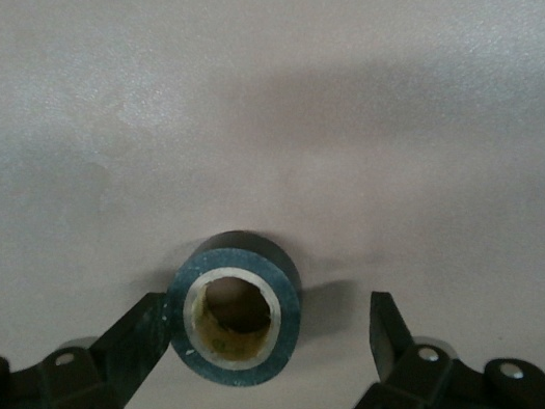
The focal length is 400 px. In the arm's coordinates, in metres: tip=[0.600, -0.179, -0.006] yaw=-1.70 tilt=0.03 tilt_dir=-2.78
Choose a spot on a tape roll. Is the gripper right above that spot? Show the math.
Tape roll: pixel (237, 309)
Going straight down, the gripper lands at: (268, 322)
Offset right in the picture ≈ -0.012 m
Offset up in the picture ≈ 0.008 m
Picture right, in the arm's axes = (cos(yaw), sin(yaw)) = (cos(-1.70), sin(-1.70)) = (-0.129, -0.992)
Picture up, in the arm's axes = (-sin(yaw), cos(yaw)) = (0.992, -0.129)
Move = offset right × picture right + offset up × picture up = -0.012 × (-0.129, -0.992) + 0.008 × (0.992, -0.129) = (0.009, 0.011) m
Target = tip + move = (0.600, -0.179) + (0.009, 0.011) = (0.609, -0.168) m
Distance to move = √(0.009² + 0.011²) = 0.014 m
Lined up (within 0.02 m)? 0.014 < 0.02, so yes
